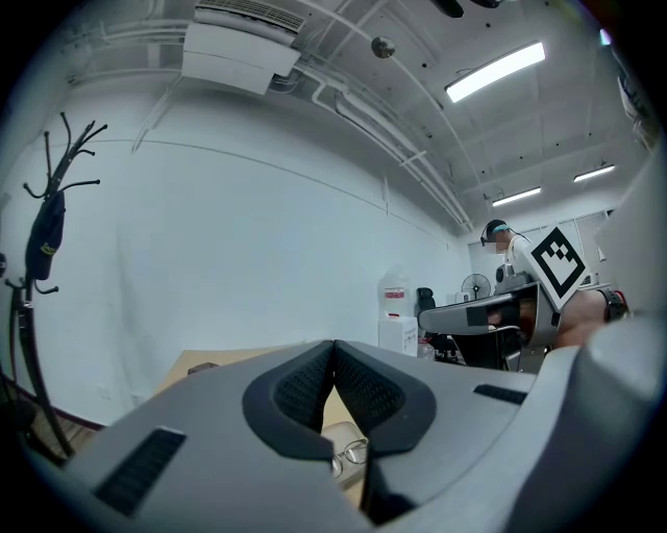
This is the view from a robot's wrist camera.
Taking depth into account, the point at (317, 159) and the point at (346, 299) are 162.4 centimetres apart.
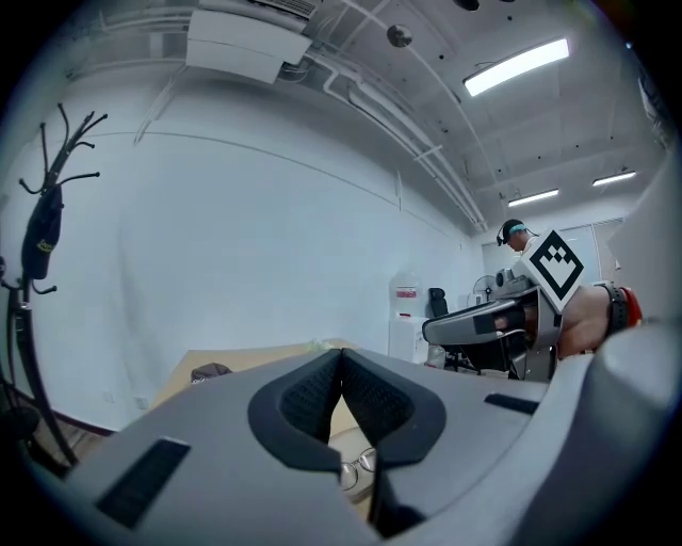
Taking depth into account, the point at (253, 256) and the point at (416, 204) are 248.9 centimetres apart.
